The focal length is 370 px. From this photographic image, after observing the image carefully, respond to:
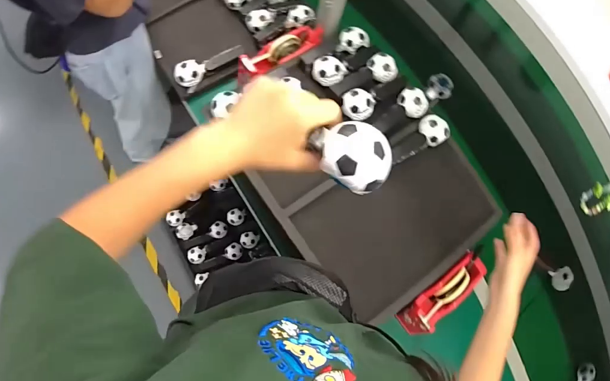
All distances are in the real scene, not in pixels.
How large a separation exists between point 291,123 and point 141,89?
2.315 feet

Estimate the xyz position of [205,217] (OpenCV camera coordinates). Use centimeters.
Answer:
(-38.4, 10.5, 140.0)

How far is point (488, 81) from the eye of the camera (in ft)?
3.457

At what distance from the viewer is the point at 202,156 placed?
32.6 cm

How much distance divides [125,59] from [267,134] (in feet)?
2.052

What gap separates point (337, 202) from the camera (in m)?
0.677

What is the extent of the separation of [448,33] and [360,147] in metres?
1.013

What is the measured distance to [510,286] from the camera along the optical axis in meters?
0.464

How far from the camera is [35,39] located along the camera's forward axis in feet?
2.099

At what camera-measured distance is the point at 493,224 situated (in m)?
0.760

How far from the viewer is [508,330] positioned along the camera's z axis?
1.478 feet

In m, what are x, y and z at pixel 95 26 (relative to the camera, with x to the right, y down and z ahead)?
(-0.377, -0.314, 0.565)

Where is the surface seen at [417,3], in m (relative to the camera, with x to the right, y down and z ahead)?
(0.406, -0.619, 1.104)

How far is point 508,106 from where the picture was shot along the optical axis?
3.366 feet

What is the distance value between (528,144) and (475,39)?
22.51 inches

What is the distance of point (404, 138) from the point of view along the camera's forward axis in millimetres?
747

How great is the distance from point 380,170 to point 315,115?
0.075 m
